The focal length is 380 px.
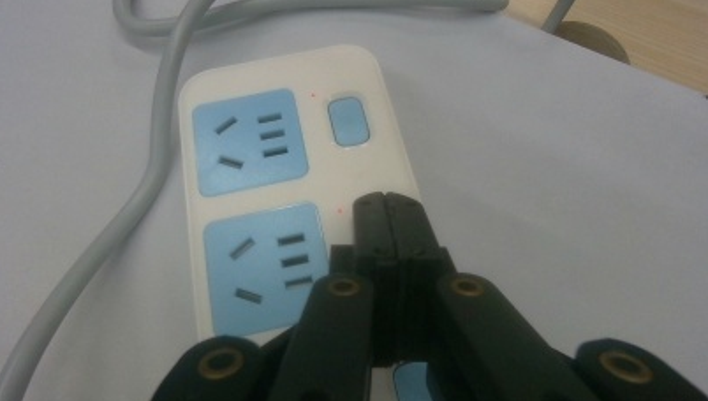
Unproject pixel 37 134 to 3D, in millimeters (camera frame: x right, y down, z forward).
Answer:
(-134, -28, 159)

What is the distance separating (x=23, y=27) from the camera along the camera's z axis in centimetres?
17.9

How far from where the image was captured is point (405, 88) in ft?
0.542

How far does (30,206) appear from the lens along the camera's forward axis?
0.148 m

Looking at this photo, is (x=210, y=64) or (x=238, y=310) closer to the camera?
(x=238, y=310)

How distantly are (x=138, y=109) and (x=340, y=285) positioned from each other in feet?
0.455

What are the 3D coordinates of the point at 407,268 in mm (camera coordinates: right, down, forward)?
(11, 14, 77)

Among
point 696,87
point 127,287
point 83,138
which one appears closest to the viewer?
point 127,287

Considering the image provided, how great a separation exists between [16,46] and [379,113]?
0.579 feet

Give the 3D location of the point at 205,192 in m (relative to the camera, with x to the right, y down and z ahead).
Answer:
(-0.046, -0.002, 0.116)

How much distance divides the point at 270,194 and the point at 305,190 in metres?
0.011

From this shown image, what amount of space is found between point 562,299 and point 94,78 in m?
0.212

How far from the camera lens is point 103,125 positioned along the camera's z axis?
0.525 ft

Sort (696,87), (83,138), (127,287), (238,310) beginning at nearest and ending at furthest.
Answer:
1. (238,310)
2. (127,287)
3. (83,138)
4. (696,87)

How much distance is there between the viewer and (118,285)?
13.6 cm

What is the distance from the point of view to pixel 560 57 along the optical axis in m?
0.171

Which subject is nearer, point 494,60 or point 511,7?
point 494,60

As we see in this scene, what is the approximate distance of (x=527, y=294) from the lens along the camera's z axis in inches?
5.35

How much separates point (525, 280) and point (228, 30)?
16.6cm

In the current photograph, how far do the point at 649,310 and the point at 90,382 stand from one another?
0.631ft

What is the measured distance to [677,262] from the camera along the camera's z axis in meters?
0.140

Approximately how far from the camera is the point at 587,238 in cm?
14.3

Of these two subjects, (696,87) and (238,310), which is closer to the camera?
(238,310)
